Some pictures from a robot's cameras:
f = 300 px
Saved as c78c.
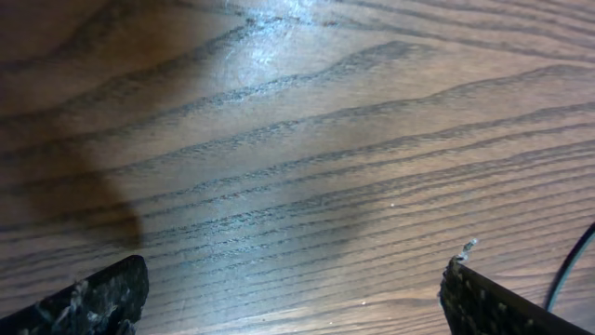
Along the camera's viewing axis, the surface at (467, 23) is 10.6 cm out.
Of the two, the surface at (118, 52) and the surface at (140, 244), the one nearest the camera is the surface at (118, 52).
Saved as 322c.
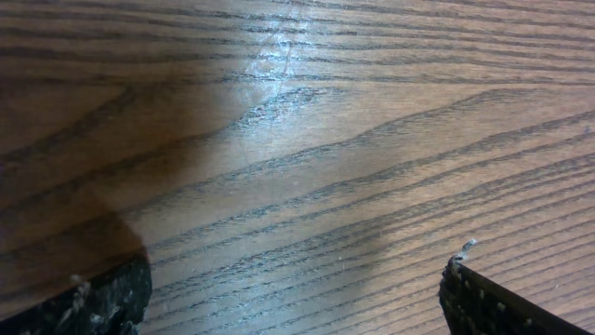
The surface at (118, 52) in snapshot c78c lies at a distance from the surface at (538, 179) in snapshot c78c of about 19.3 cm.
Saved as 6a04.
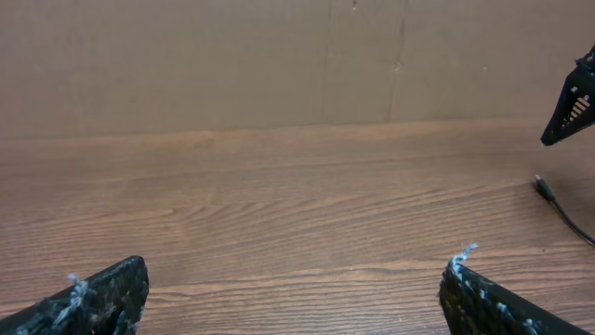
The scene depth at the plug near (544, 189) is 42.1 cm.
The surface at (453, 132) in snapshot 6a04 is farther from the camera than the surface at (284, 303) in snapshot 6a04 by 32.9 cm.
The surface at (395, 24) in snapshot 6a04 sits 55.8 cm from the camera.
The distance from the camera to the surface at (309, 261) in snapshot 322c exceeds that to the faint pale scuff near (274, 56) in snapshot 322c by 2.2 cm.
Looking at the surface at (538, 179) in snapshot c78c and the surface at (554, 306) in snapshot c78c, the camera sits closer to the surface at (538, 179) in snapshot c78c.
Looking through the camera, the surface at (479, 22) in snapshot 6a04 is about 57.7 cm away.
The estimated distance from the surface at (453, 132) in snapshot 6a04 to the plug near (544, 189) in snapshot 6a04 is 21.1 cm.
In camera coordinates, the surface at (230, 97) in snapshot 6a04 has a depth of 58.1 cm.
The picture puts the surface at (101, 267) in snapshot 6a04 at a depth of 30.7 cm.
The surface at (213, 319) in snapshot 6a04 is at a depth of 25.9 cm.
